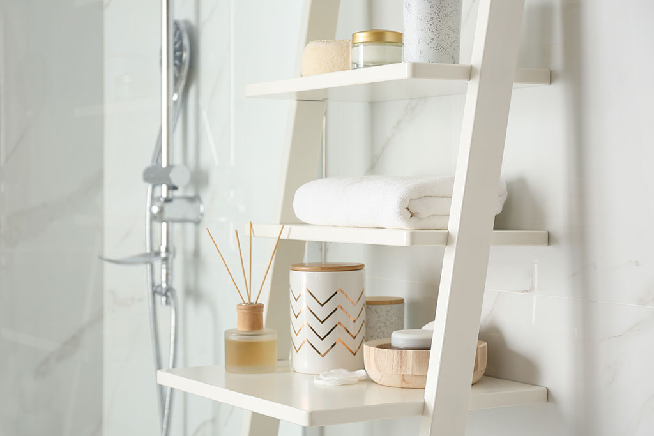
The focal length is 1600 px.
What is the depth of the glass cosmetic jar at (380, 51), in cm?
207.9
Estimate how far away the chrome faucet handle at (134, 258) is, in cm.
248.8
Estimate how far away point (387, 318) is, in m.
2.247
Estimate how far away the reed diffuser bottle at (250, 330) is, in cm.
219.8
